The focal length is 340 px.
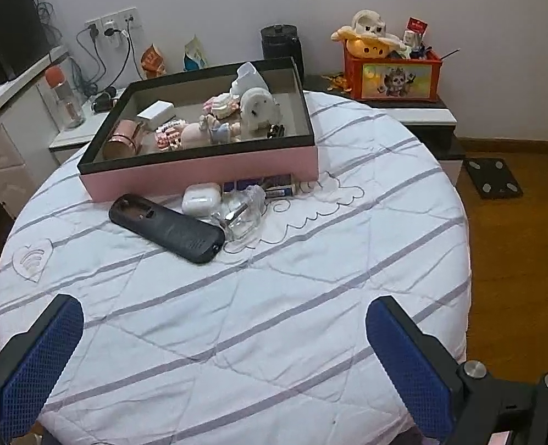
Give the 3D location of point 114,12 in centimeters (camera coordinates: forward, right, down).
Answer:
(104.4, -60.7, -83.3)

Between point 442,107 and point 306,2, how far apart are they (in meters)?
0.611

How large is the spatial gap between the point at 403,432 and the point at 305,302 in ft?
0.462

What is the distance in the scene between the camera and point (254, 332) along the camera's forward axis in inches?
10.33

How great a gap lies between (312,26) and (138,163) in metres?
1.052

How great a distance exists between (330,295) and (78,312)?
0.710ft

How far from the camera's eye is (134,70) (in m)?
1.237

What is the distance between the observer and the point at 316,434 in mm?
205

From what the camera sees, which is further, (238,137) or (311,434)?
(238,137)

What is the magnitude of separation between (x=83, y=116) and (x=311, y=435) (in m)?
1.323

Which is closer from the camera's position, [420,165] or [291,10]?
[420,165]

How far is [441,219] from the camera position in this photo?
32.1 cm

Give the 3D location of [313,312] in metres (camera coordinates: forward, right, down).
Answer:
(0.271, 0.034, 0.073)

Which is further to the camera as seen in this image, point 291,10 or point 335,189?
point 291,10

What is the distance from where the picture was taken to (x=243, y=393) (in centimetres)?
22.8

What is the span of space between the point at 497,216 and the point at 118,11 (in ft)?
5.718

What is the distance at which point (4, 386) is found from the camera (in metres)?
0.054

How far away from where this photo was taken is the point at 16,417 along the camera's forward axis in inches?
2.16

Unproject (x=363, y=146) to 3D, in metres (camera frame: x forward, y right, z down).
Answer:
(0.410, 0.114, -0.093)

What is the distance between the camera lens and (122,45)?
3.754ft

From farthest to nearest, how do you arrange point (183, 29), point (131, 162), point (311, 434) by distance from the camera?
point (183, 29) > point (131, 162) > point (311, 434)

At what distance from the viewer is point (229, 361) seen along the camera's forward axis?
24.7 centimetres

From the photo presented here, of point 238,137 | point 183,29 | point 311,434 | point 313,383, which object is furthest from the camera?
point 183,29
